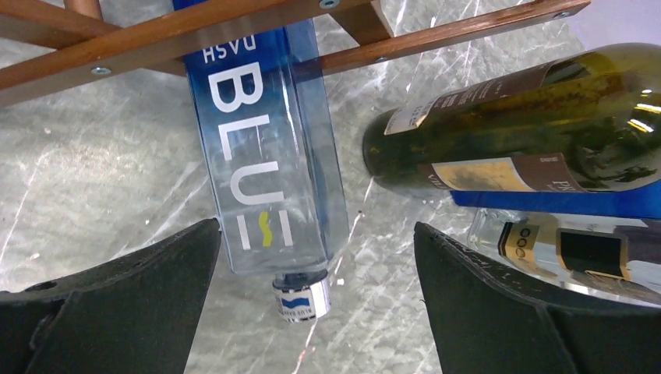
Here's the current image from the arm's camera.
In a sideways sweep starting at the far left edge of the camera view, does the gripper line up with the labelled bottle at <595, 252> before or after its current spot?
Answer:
After.
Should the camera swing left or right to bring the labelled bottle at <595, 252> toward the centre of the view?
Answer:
Right.
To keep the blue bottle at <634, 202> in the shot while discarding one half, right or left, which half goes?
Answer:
Left.
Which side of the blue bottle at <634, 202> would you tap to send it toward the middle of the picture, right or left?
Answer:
Right.
